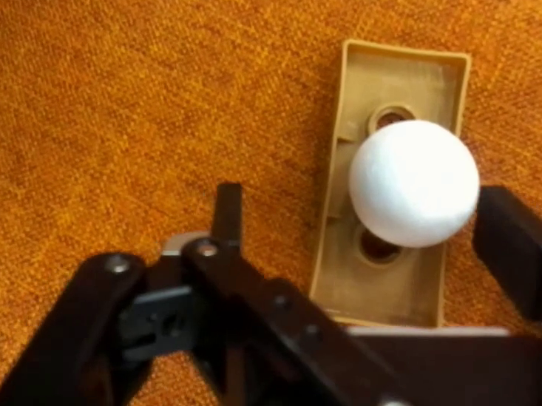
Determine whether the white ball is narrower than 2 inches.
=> Yes
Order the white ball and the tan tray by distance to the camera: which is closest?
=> Closer: the white ball
